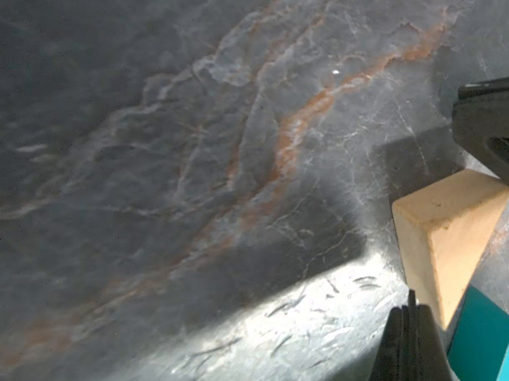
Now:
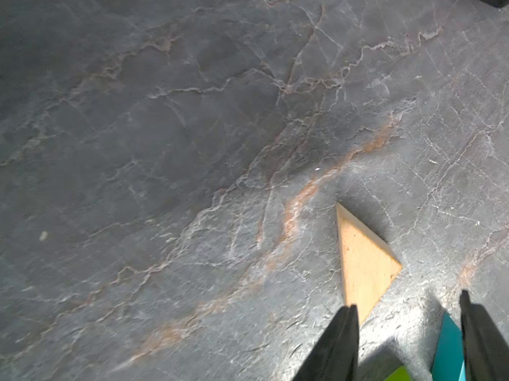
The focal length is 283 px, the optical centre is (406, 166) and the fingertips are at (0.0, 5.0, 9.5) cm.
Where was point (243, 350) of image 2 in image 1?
[196, 353]
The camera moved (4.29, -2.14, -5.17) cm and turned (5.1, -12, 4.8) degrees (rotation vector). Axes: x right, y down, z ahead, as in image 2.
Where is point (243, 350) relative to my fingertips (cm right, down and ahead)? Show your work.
In image 1: (196, 353)
Lens distortion: small
Corrected for the turn = (196, 353) rotated by (-5.1, 12, -4.8) degrees = (282, 380)
Disparity in x = 282 - 243 = 39 px
Pixels from centre = 282 - 406 = -124 px
Depth = (focal length * move right - pixels from centre * move ahead) / disparity = (283 * 4.29 - (-124) * (-5.17)) / 39 = (1214.07 - 641.08) / 39 = 572.99 / 39 = 14.7 cm
Right of the camera ~ -8.5 cm
Down from the camera ~ 9.1 cm
From the fingertips = (right, down, depth) - fingertips = (-8.5, 9.1, 14.7) - (0.0, 5.0, 9.5) = (-8.5, 4.1, 5.2) cm
Between the fingers? no
